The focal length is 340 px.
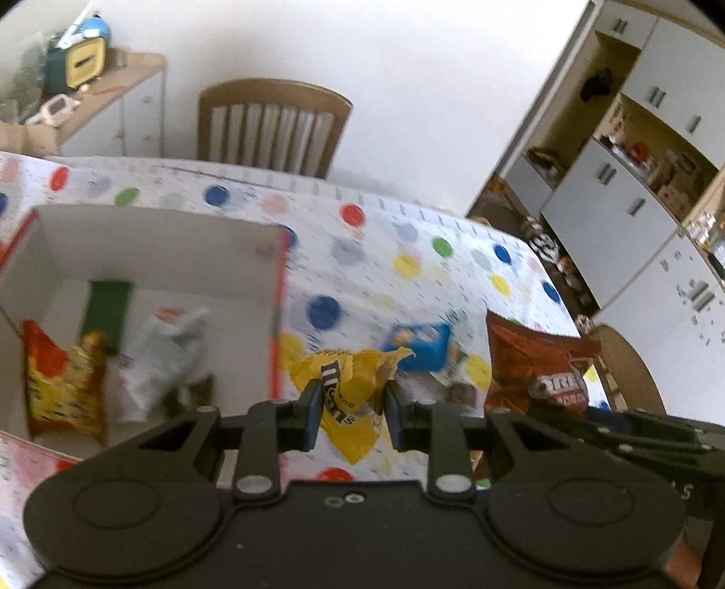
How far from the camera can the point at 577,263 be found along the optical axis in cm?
199.5

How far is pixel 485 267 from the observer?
537 mm

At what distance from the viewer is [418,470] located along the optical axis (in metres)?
0.30

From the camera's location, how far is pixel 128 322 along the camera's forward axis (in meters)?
0.29

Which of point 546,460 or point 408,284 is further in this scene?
point 408,284

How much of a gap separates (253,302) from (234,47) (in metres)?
0.93

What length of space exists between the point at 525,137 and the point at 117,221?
3.11 metres

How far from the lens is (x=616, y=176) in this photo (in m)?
1.61

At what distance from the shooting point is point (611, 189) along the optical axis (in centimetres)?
165.9

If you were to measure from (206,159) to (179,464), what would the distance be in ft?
3.25

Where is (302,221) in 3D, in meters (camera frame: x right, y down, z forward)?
(-0.075, -0.122, 0.462)

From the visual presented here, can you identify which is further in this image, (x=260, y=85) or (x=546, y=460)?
(x=260, y=85)

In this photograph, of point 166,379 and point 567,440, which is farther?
point 166,379

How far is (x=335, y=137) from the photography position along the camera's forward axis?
0.94 meters

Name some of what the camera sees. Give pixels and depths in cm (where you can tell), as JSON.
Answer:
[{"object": "green packet", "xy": [106, 311], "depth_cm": 28.0}, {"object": "white wrapper", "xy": [163, 357], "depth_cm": 24.5}, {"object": "blue packet", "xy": [419, 344]}]

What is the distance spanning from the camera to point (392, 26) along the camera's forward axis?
75.9 cm

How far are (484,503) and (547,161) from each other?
3044 millimetres

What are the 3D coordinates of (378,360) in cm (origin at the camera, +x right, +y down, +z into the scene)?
(1.0, 2.3, 14.9)
